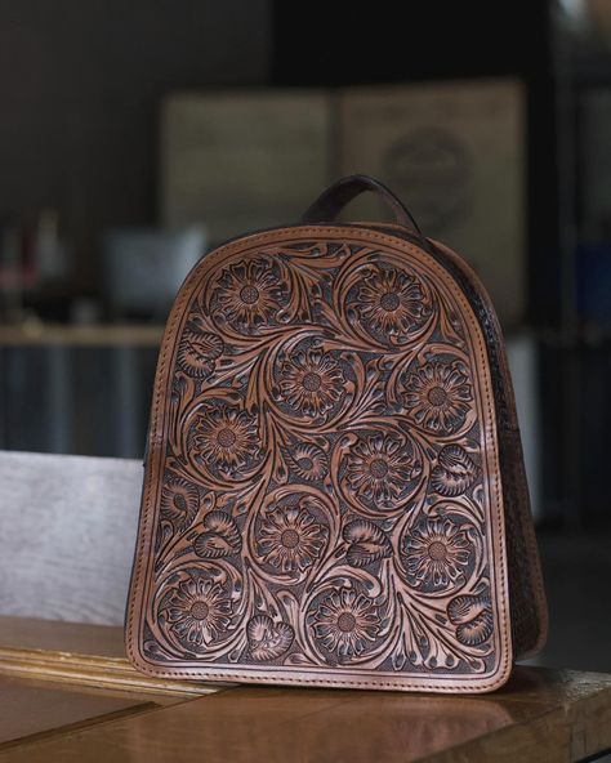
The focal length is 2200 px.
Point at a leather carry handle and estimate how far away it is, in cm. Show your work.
Pixel: (351, 192)
Opposite edges: (316, 200), (404, 204)
Apparent size = √((404 − 316)² + (204 − 200)²) = 88 px
True size ≈ 6.1 cm
Depth = focal length × true size / apparent size = 2200 × 6.1 / 88 = 152.5 cm
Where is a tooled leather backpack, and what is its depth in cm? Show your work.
Pixel: (335, 469)
Opposite edges: (328, 191), (343, 686)
Apparent size = √((343 − 328)² + (686 − 191)²) = 495 px
True size ≈ 33.2 cm
Depth = focal length × true size / apparent size = 2200 × 33.2 / 495 = 147.6 cm
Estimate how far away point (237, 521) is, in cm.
149.2
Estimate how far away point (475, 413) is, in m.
1.448
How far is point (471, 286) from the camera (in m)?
1.467
